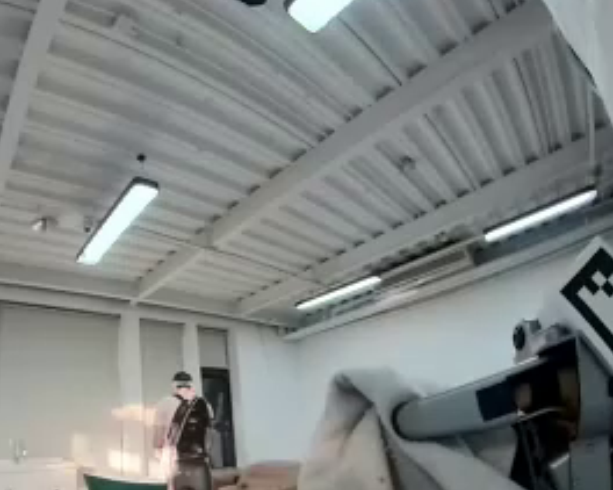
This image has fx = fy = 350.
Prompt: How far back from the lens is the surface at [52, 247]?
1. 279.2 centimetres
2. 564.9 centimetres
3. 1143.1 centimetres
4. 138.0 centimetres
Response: 1

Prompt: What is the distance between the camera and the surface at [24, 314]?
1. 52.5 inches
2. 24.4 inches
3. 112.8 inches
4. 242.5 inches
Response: 3

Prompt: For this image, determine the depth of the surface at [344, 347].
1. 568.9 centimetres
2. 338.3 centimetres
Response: 1

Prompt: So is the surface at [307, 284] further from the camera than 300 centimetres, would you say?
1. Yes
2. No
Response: 1

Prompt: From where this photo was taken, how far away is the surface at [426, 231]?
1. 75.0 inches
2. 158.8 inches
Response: 2

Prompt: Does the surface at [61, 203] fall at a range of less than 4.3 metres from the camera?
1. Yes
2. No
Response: 1

